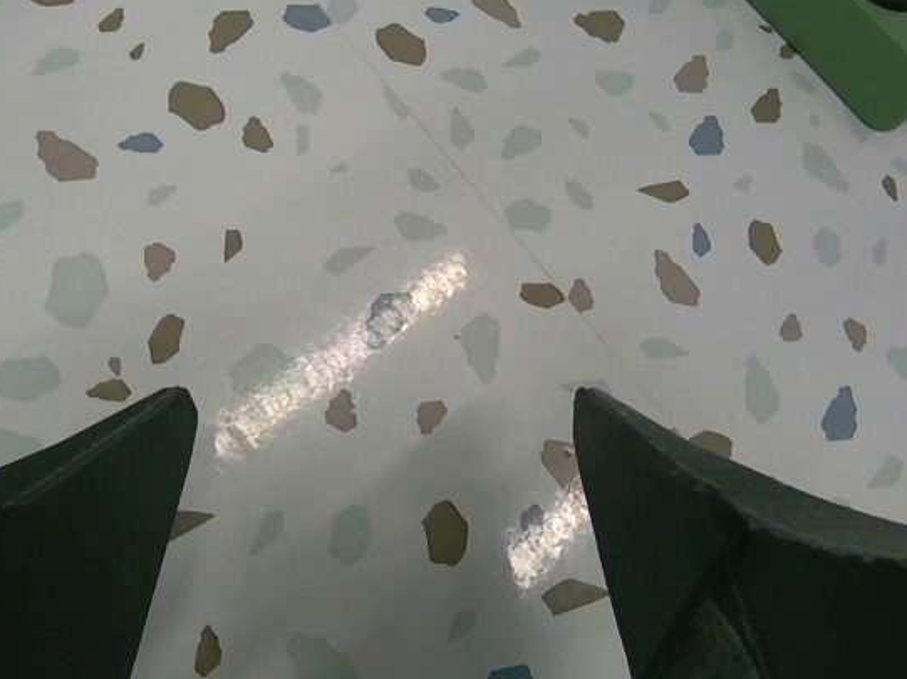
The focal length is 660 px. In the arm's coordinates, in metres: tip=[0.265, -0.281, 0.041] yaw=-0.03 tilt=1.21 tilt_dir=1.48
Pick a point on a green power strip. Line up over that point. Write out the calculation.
Green power strip: pixel (867, 29)
Going straight down, the gripper lands at: (369, 426)
Offset right in the picture ≈ 0.171 m
Offset up in the picture ≈ 0.138 m
Picture right, in the arm's axes = (cos(yaw), sin(yaw)) = (cos(-0.03), sin(-0.03)) = (1.000, -0.030)
Picture up, in the arm's axes = (-sin(yaw), cos(yaw)) = (0.030, 1.000)
Move = offset right × picture right + offset up × picture up = 0.171 × (1.000, -0.030) + 0.138 × (0.030, 1.000) = (0.175, 0.133) m
Goal = tip + move = (0.265, -0.281) + (0.175, 0.133) = (0.440, -0.148) m
Length of the move = √(0.175² + 0.133²) = 0.220 m
Lined up to begin with (within 0.02 m)? 0.220 ≥ 0.02, so no
